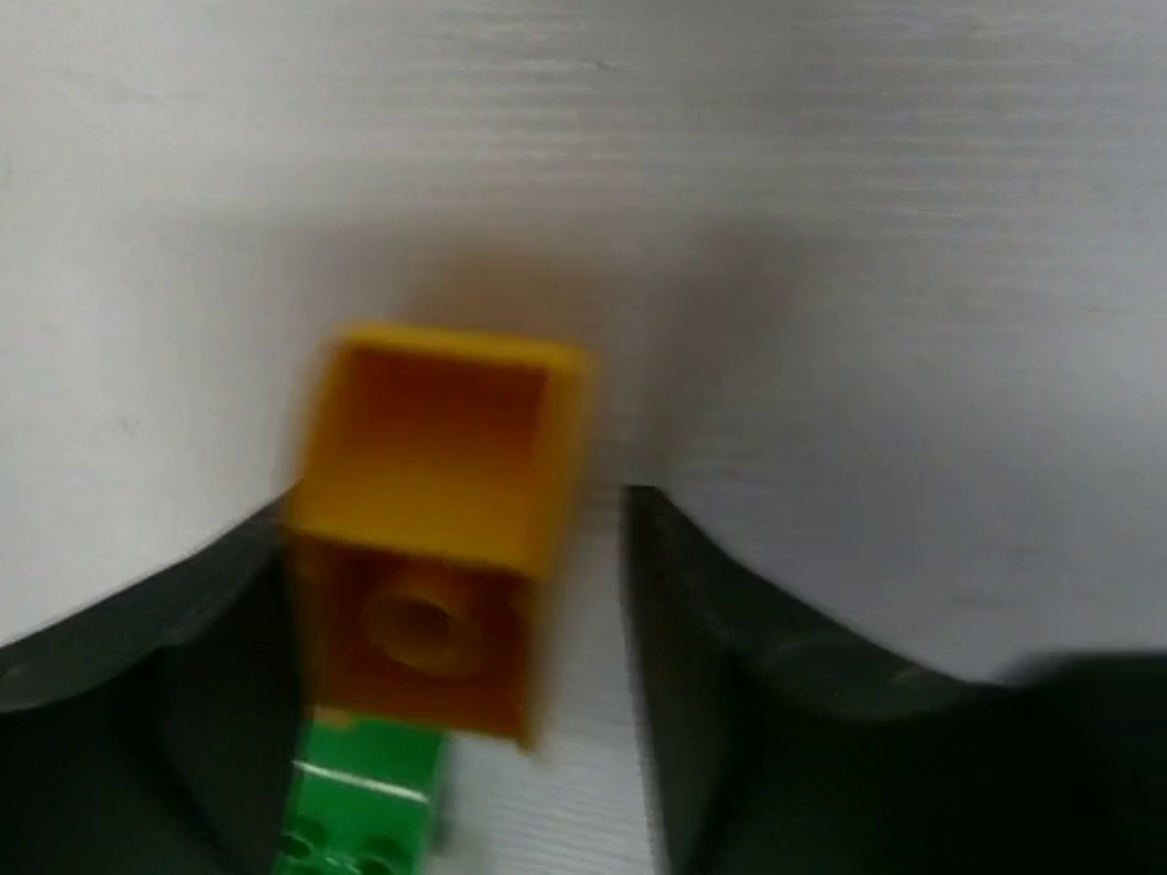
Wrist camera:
the orange lego at <448, 436> size along longest axis:
5.5 centimetres
distance from the green lego at <368, 776> to the orange lego at <448, 436>:
9.0 centimetres
width (the orange lego at <448, 436>):
3.3 centimetres
depth to the orange lego at <448, 436>:
12.6 centimetres
